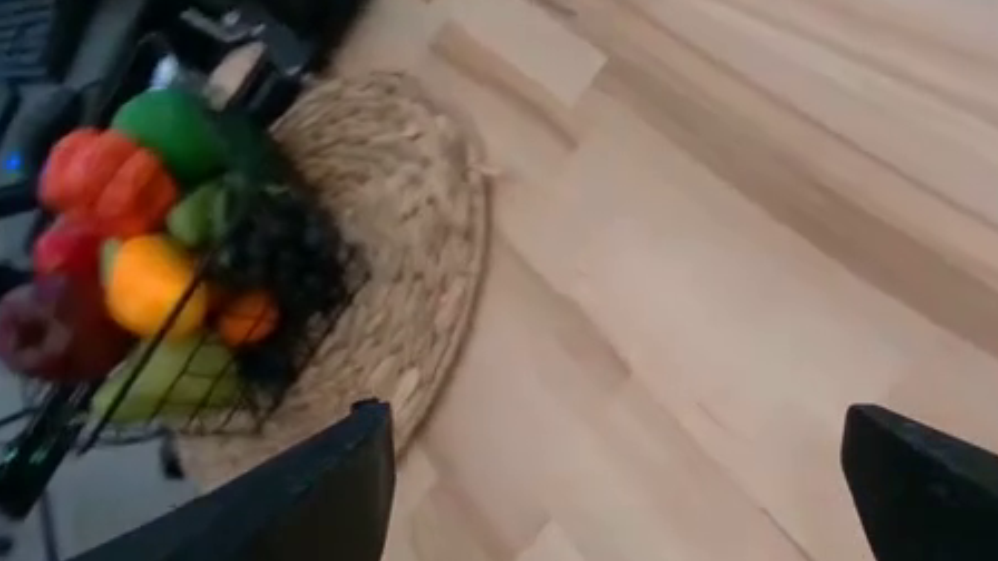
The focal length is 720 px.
Give me the fingertip distance to the fruit at <154, 270>.
43.5 centimetres
